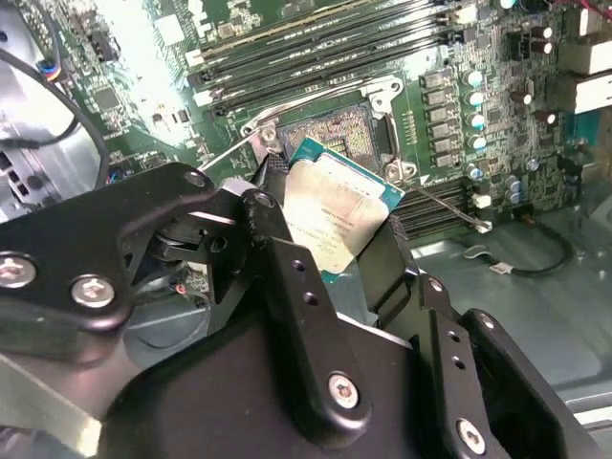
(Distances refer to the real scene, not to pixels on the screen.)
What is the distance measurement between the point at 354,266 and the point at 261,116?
0.13 meters

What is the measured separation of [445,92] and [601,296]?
0.14m

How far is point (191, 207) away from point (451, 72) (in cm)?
19.3

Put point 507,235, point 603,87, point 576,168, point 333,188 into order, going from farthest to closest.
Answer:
point 507,235
point 576,168
point 603,87
point 333,188

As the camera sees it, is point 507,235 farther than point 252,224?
Yes

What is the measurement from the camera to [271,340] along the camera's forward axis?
0.249 feet

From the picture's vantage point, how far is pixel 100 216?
0.08m

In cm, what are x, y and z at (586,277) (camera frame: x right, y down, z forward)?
(16.5, 3.0, 21.8)

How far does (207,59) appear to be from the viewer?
21.6 centimetres

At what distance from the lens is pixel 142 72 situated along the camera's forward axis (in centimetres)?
22.1

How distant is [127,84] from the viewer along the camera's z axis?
0.734ft

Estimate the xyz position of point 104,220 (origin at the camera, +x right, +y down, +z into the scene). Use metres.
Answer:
(-0.041, -0.001, 0.078)

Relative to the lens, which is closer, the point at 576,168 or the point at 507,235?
the point at 576,168

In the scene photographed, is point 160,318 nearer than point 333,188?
No

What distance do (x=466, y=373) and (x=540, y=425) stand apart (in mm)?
23

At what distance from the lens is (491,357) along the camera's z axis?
10.6 centimetres

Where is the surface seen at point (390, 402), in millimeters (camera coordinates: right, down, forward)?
(17, 36, 76)

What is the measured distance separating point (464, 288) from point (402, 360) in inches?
6.94

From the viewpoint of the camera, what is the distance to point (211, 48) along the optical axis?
0.21 m

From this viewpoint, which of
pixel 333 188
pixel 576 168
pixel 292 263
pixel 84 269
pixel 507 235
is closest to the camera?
pixel 84 269

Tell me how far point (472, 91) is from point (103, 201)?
223mm

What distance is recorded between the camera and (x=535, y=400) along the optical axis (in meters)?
0.09

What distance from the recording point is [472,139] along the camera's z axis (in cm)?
24.3
